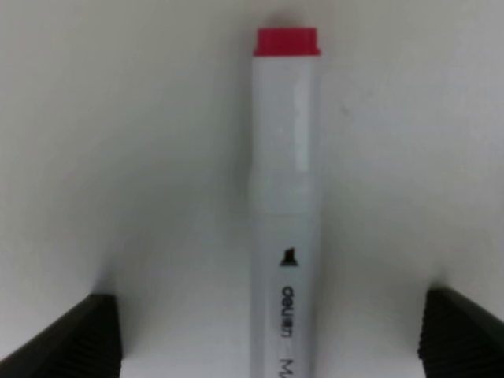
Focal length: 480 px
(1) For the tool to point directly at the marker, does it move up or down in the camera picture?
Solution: Up
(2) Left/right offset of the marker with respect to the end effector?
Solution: Right by 0.1 inches
